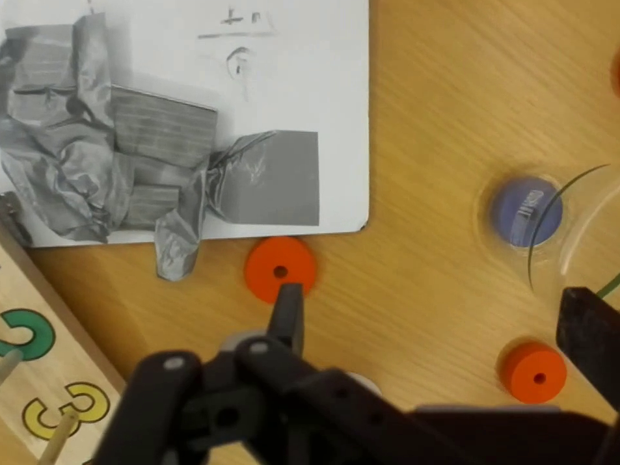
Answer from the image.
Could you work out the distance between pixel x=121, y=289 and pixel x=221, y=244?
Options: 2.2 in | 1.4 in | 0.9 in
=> 2.2 in
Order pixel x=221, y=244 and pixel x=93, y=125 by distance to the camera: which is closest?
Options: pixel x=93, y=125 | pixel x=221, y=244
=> pixel x=93, y=125
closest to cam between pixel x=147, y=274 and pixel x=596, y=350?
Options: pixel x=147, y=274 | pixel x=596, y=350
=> pixel x=596, y=350
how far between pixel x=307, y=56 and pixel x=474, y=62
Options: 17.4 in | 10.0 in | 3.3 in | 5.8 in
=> 3.3 in
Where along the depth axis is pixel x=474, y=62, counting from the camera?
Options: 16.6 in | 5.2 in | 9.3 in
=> 9.3 in
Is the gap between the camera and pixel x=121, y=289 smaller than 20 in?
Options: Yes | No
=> Yes
